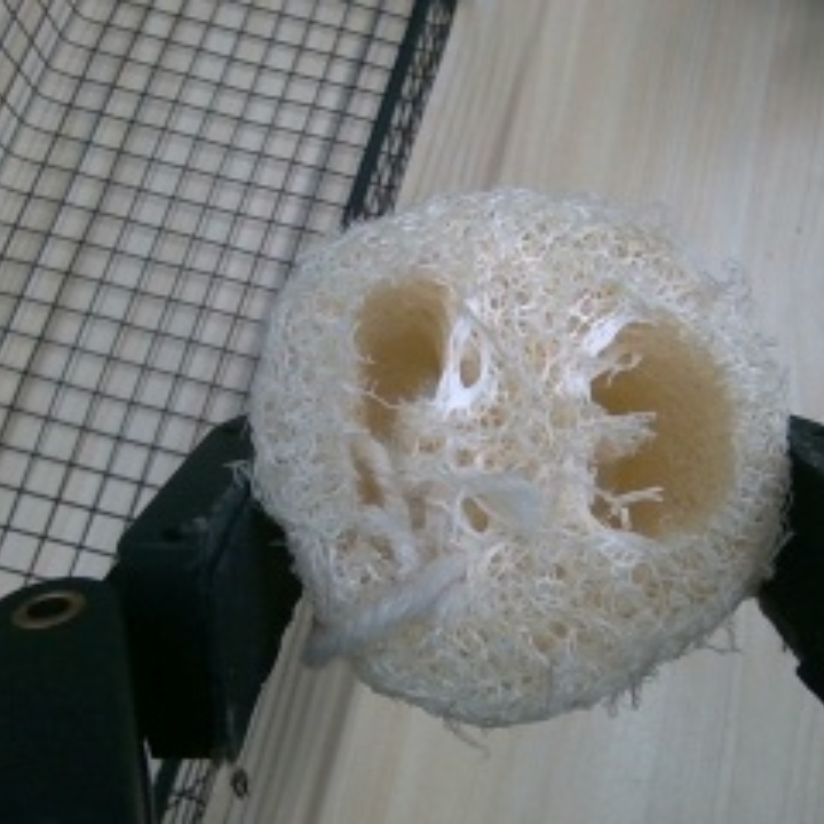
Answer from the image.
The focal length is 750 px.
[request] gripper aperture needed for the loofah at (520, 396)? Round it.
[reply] 6 centimetres
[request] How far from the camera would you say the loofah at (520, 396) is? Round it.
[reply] 8 centimetres
